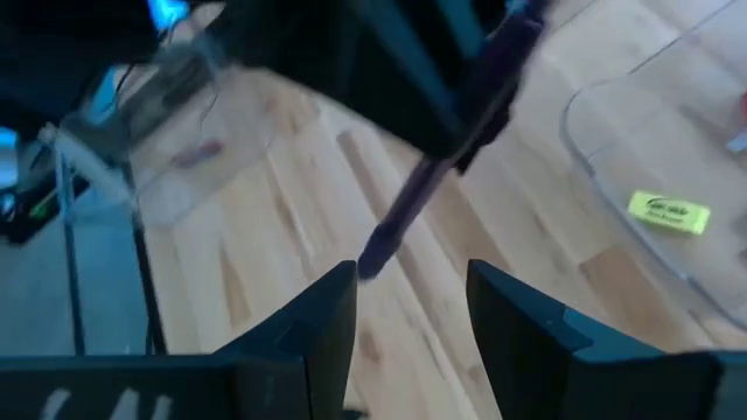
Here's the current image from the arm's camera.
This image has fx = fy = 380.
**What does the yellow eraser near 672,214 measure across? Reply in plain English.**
A gripper closing on the yellow eraser near 672,214 needs an opening of about 2.1 cm.

